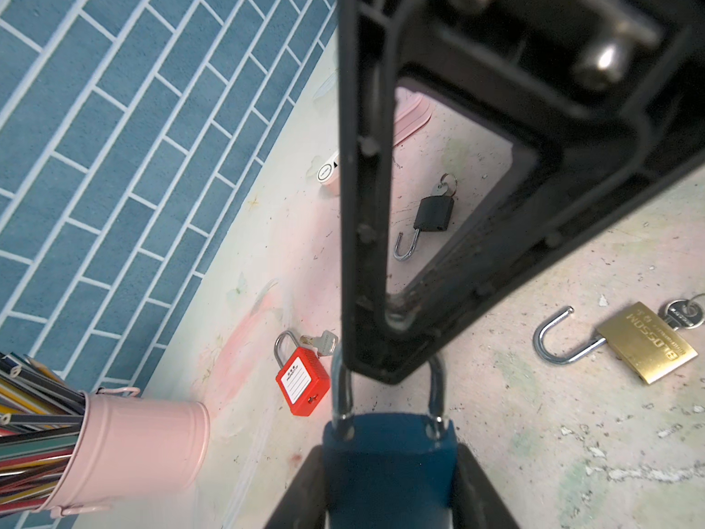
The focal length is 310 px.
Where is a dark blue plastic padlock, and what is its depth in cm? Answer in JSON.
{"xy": [388, 453], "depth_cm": 8.2}
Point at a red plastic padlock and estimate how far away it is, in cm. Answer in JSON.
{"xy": [303, 379], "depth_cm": 27.8}
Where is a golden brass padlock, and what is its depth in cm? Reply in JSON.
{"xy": [642, 335], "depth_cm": 16.8}
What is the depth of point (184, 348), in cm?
45.8
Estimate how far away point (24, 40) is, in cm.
34.5
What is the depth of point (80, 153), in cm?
39.5
